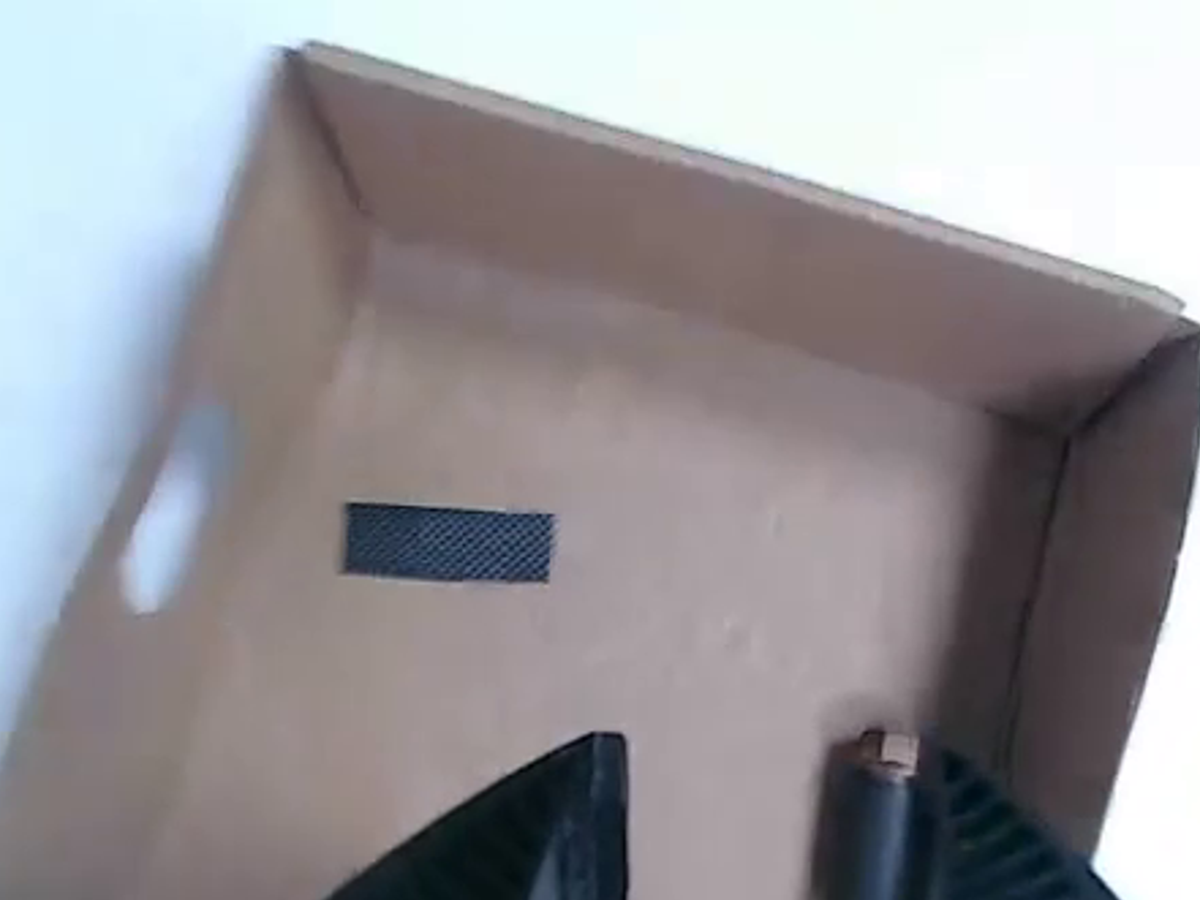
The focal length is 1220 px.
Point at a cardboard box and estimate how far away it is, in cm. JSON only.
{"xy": [858, 452], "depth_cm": 29.3}
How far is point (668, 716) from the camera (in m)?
0.28
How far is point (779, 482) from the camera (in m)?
0.29
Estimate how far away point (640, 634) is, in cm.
28.6
